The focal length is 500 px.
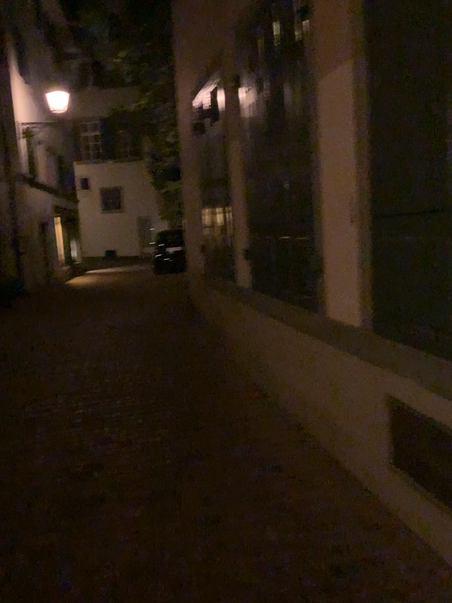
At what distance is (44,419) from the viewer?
398 cm

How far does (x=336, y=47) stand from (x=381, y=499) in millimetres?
2378

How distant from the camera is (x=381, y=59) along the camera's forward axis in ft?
7.38

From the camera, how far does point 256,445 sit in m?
3.29

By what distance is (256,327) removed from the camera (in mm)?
4395

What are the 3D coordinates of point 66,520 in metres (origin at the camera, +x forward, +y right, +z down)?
(2.60, -0.83, 1.17)

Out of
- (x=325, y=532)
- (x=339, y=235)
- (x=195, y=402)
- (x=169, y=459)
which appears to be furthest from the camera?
(x=195, y=402)

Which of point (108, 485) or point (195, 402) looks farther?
point (195, 402)

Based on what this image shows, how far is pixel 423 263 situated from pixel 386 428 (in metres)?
0.90

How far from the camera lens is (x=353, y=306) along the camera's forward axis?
2.81 meters

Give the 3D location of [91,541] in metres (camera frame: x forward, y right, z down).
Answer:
(2.41, -0.64, 1.19)

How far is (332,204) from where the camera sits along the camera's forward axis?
286cm

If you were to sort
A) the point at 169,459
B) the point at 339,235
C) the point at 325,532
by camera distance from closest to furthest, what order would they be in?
the point at 325,532 → the point at 339,235 → the point at 169,459

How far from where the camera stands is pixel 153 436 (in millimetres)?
3574

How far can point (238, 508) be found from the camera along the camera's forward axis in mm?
2566

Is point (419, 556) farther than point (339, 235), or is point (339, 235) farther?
point (339, 235)

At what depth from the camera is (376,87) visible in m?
2.30

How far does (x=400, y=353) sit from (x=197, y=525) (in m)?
1.29

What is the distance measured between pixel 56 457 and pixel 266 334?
1.88 m

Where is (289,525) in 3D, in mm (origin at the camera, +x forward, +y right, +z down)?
(2393, 309, 1101)

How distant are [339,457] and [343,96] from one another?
2019 millimetres

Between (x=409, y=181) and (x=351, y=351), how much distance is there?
3.46ft
